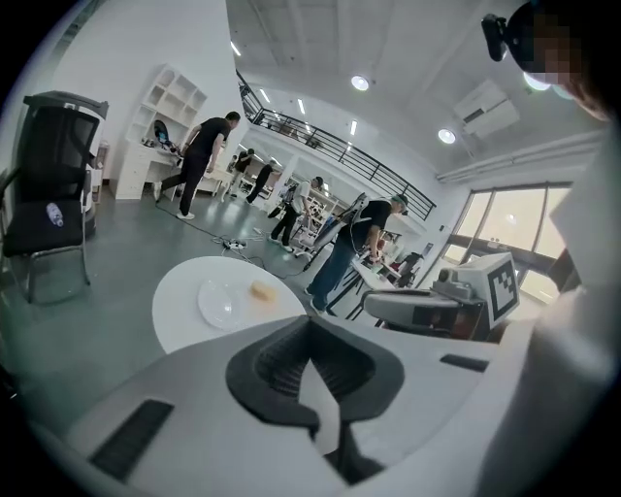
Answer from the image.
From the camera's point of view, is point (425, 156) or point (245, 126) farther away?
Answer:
Point (425, 156).
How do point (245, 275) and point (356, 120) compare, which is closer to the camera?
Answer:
Point (245, 275).
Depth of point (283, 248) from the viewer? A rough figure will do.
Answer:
Approximately 3.0 m.
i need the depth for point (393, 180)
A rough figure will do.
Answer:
Approximately 4.7 m.
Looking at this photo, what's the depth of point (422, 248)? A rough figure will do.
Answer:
Approximately 4.3 m.
